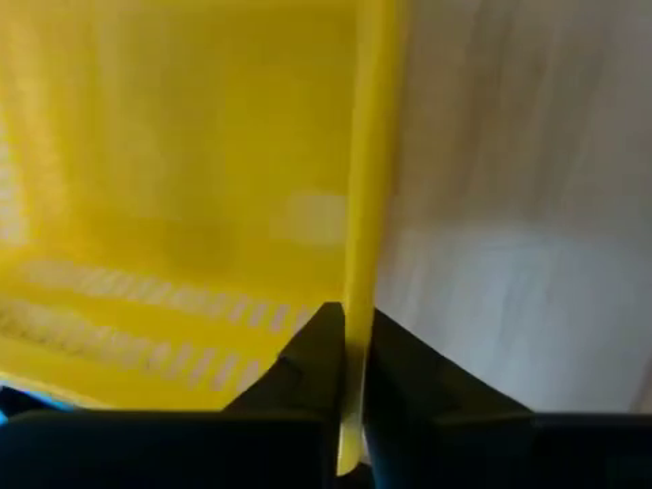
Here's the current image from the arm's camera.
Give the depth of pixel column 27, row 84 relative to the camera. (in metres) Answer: 0.157 m
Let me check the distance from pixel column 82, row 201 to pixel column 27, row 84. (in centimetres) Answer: 4.5 cm
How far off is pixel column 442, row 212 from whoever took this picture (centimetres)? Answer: 12.8 cm
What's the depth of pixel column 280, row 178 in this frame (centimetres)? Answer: 14.0 cm
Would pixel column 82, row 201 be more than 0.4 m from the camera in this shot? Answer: no
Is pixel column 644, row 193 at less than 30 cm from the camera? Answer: yes
